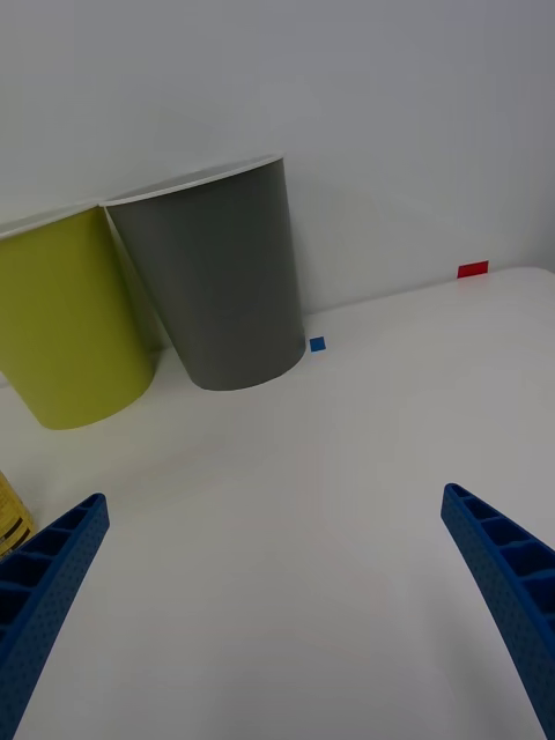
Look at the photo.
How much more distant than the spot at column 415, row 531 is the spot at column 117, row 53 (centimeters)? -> 22.3cm
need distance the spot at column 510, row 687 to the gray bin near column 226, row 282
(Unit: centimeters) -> 39.3cm
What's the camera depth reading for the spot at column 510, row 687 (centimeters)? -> 21.8cm
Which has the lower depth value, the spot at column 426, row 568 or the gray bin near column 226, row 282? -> the spot at column 426, row 568
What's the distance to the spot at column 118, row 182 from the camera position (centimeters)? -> 60.6cm
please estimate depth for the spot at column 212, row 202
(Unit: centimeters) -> 43.0cm
